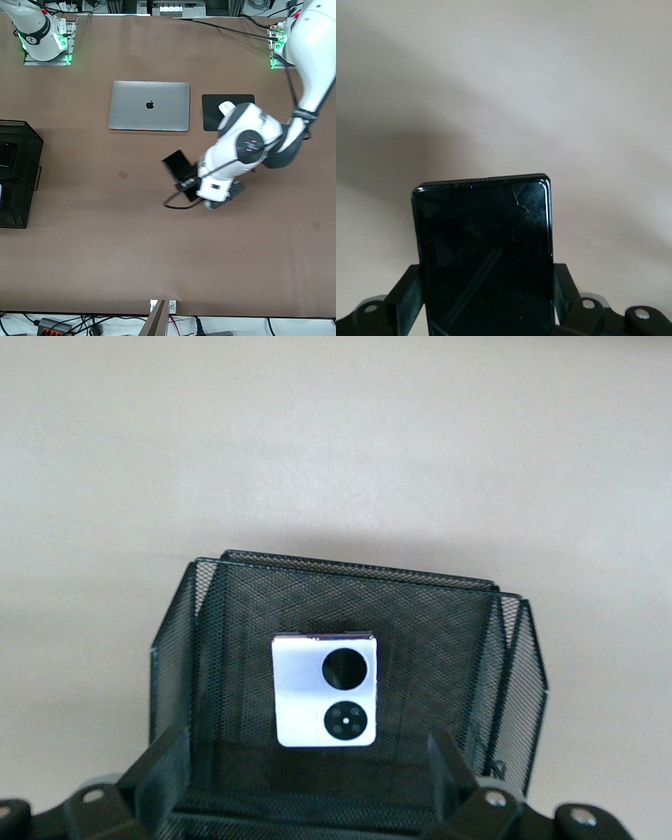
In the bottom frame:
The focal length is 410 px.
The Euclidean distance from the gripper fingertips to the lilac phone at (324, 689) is 13.0 centimetres.
